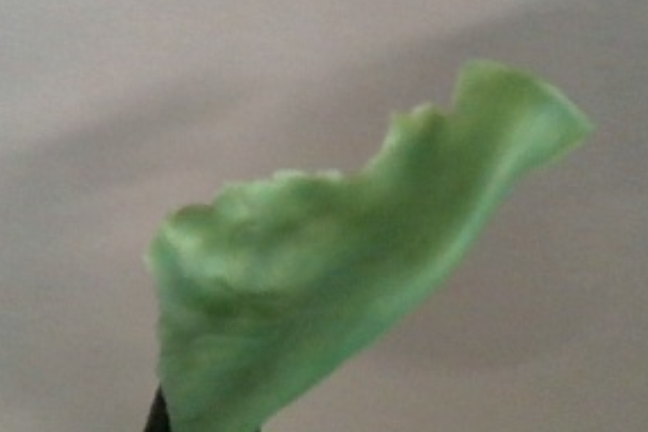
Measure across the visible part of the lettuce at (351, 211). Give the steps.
Physical span ≈ 7.4 cm
Edge pixels: (160, 372), (518, 71)
Apparent span = sqrt((518 - 160)^2 + (372 - 71)^2) = 468 px
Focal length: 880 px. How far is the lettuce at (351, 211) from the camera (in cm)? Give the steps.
Depth = focal length * physical span / apparent span = 880 * 7.4 / 468 = 13.9 cm
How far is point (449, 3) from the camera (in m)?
0.229
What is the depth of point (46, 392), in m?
0.258
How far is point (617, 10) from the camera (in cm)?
23.0
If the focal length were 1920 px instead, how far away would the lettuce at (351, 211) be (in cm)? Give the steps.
Depth = focal length * physical span / apparent span = 1920 * 7.4 / 468 = 30.4 cm
